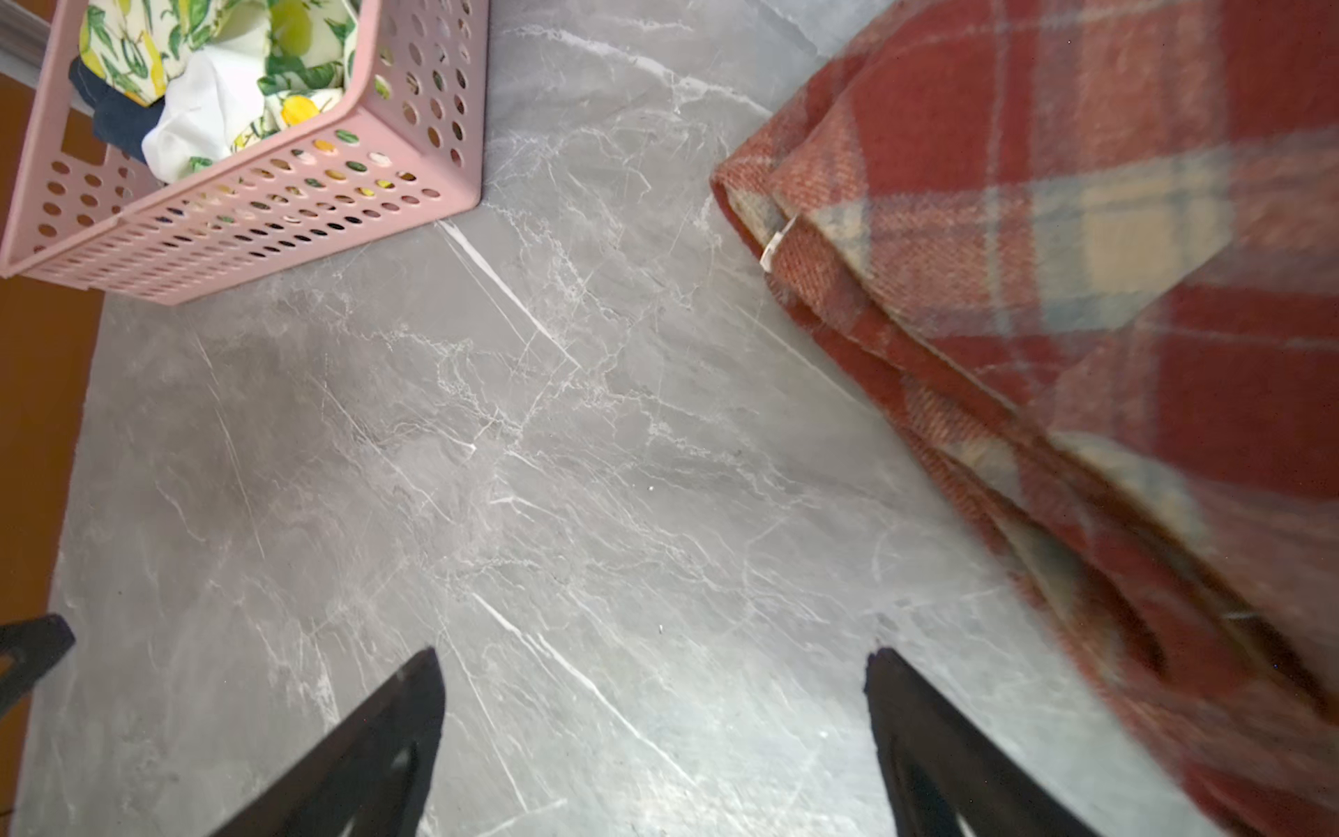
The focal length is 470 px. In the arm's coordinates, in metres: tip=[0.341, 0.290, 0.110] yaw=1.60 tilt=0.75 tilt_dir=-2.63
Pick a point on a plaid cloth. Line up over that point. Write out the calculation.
Plaid cloth: at (1053, 178)
Going straight down, the gripper lands at: (747, 589)
Gap right in the image: about 0.100 m
Gap up in the image: about 0.117 m
Image right, in the arm's axes = (cos(yaw), sin(yaw)) = (cos(1.60), sin(1.60)) = (-0.029, 1.000)
Image up, in the arm's axes = (-sin(yaw), cos(yaw)) = (-1.000, -0.029)
Move = gap right * image right + gap up * image up = 0.100 * (-0.029, 1.000) + 0.117 * (-1.000, -0.029) = (-0.120, 0.097) m
Goal = tip + move = (0.341, 0.290) + (-0.120, 0.097) = (0.221, 0.387) m
Length of the move = sqrt((-0.120)^2 + 0.097^2) = 0.154 m
Already lined up (within 0.02 m)? 0.154 >= 0.02, so no
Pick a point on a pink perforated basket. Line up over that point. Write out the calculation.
Pink perforated basket: at (374, 169)
Going straight down, the gripper lands at: (747, 589)
Gap right in the image: about -0.160 m
Gap up in the image: about 0.178 m
Image right, in the arm's axes = (cos(yaw), sin(yaw)) = (cos(1.60), sin(1.60)) = (-0.029, 1.000)
Image up, in the arm's axes = (-sin(yaw), cos(yaw)) = (-1.000, -0.029)
Move = gap right * image right + gap up * image up = -0.160 * (-0.029, 1.000) + 0.178 * (-1.000, -0.029) = (-0.173, -0.165) m
Goal = tip + move = (0.341, 0.290) + (-0.173, -0.165) = (0.168, 0.125) m
Length of the move = sqrt((-0.173)^2 + (-0.165)^2) = 0.239 m
Already lined up (within 0.02 m)? 0.239 >= 0.02, so no
